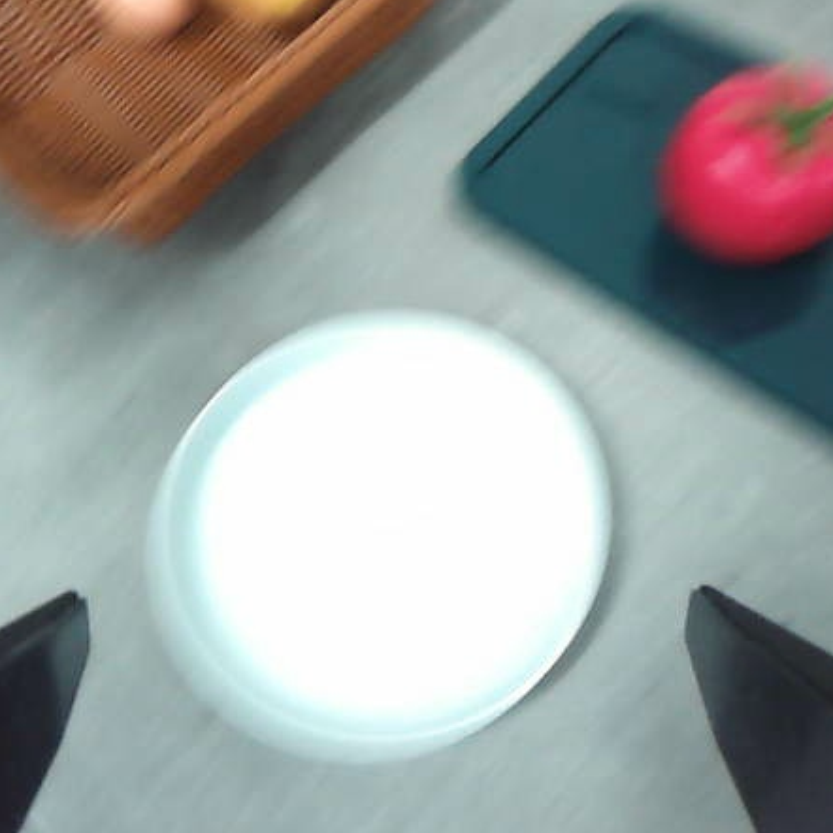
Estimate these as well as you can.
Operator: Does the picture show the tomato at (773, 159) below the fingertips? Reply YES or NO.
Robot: NO.
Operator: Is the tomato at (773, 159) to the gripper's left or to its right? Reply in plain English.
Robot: In this image, the tomato at (773, 159) sits on the gripper's right.
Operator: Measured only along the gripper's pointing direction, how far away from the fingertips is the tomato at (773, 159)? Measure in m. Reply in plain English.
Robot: Looking down the gripper's axis, the fingertips are behind the tomato at (773, 159) by 0.243 meters.
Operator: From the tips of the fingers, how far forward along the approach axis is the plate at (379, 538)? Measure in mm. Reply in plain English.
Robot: To be level with the plate at (379, 538), the gripper must still advance 214 millimeters.
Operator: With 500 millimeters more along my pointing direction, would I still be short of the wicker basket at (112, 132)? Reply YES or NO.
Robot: NO.
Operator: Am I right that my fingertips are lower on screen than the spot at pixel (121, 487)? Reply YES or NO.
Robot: YES.
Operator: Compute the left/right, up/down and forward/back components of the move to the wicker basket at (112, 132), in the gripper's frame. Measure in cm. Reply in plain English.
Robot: The fingertips will meet the wicker basket at (112, 132) after a gripper-frame move of 15.4 centimeters left, 4.5 centimeters up and 39.6 centimeters forward.
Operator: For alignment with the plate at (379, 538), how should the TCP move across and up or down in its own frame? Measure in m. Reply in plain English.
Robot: The alignment correction needed for the plate at (379, 538) in gripper coordinates is 0.004 meters left and 0.109 meters down.
